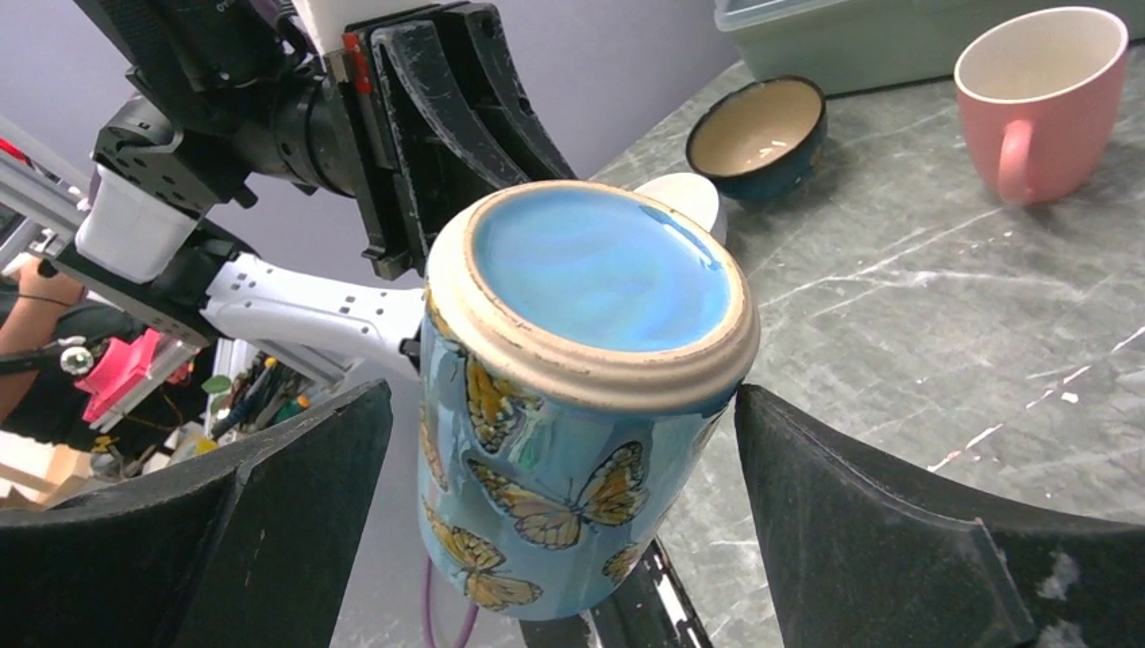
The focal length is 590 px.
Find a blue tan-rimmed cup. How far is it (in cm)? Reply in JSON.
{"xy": [756, 138], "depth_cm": 54.8}
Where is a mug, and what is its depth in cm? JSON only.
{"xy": [590, 330], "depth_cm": 12.3}
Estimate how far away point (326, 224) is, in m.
0.67
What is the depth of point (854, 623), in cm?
8.3
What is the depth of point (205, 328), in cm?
49.0
